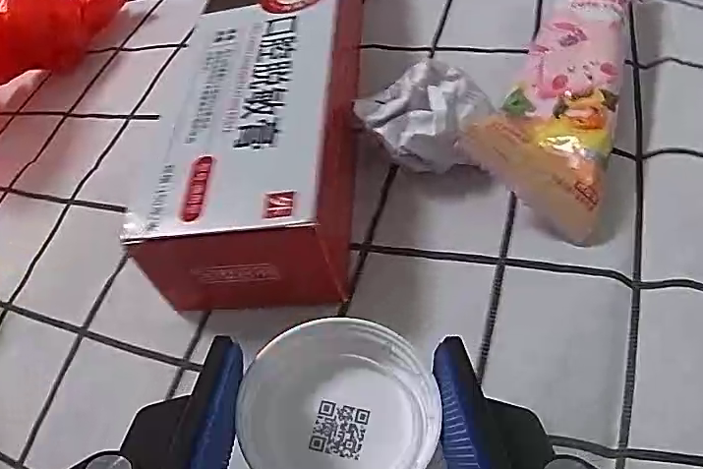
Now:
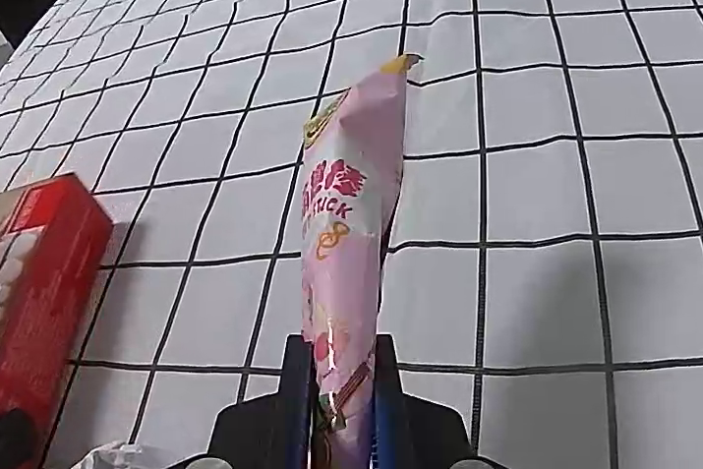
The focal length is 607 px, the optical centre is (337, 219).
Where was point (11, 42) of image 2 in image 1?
out of view
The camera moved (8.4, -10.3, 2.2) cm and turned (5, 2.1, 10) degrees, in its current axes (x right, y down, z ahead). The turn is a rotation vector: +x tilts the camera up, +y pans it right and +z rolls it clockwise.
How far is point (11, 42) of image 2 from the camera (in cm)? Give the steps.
In image 1: out of view, so can't triangulate
Estimated depth ≈ 254.6 cm
